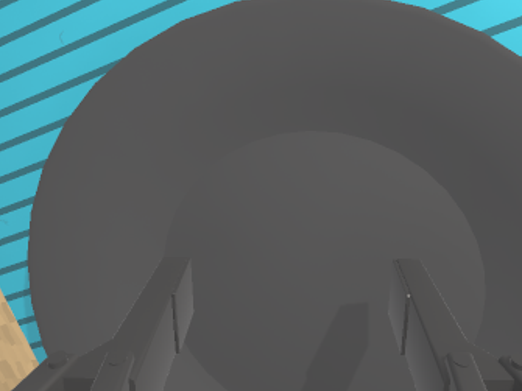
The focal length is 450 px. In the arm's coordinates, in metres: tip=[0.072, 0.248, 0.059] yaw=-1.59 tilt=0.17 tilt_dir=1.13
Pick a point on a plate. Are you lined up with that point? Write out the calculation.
Plate: pixel (310, 231)
Where the gripper would land: (302, 250)
Gap right in the picture ≈ 0.004 m
Gap up in the picture ≈ 0.009 m
Picture right, in the arm's axes = (cos(yaw), sin(yaw)) = (cos(-1.59), sin(-1.59)) = (-0.019, -1.000)
Picture up, in the arm's axes = (-sin(yaw), cos(yaw)) = (1.000, -0.019)
Move = gap right × picture right + gap up × picture up = 0.004 × (-0.019, -1.000) + 0.009 × (1.000, -0.019) = (0.009, -0.004) m
Goal = tip + move = (0.072, 0.248) + (0.009, -0.004) = (0.081, 0.244) m
Length of the move = √(0.009² + (-0.004)²) = 0.010 m
Lined up (within 0.02 m)? 0.010 < 0.02, so yes
